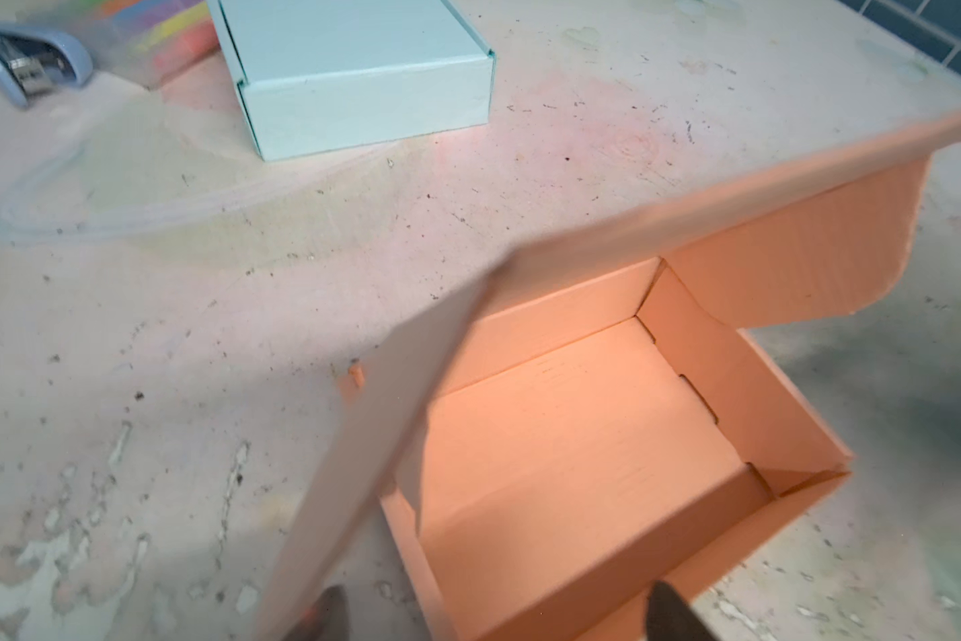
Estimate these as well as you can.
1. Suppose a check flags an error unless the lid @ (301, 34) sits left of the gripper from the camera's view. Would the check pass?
yes
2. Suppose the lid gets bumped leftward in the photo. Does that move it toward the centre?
no
